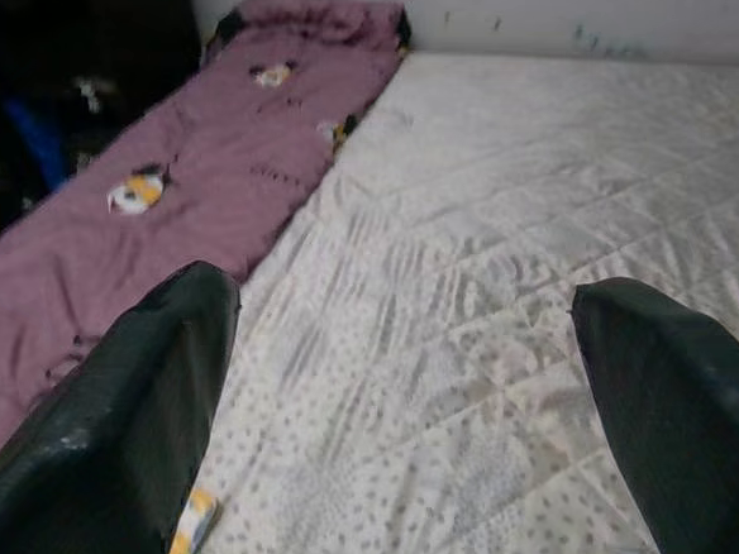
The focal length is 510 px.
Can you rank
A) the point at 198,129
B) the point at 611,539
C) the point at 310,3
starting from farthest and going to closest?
the point at 310,3, the point at 198,129, the point at 611,539

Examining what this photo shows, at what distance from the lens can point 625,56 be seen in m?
1.174

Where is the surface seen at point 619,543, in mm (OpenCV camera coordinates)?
(195, 208, 408)

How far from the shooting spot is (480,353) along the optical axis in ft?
1.822

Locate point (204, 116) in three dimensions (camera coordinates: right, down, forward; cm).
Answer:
(-31.6, -30.6, 97.4)

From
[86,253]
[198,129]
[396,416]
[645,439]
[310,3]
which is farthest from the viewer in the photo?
[310,3]

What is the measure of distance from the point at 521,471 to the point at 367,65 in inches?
36.27

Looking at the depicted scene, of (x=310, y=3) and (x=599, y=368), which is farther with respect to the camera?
(x=310, y=3)

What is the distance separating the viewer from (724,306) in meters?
0.591

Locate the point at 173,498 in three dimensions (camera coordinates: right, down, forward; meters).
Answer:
(-0.028, 0.032, 0.074)

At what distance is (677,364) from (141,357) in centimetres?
7.1

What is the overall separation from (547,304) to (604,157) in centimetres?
38.0

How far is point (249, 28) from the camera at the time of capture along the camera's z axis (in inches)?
49.27

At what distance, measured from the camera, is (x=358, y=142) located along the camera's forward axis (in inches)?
36.28

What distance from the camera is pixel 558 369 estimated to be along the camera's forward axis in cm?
53.4

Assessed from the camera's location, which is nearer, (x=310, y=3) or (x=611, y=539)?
(x=611, y=539)

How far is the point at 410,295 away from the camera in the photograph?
2.053 feet

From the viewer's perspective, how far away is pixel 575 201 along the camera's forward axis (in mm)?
758

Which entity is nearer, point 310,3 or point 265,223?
point 265,223

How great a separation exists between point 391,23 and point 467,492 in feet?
3.372

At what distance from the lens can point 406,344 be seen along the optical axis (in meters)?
0.568

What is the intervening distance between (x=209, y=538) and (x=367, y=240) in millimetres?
409

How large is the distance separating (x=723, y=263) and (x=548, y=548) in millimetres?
448
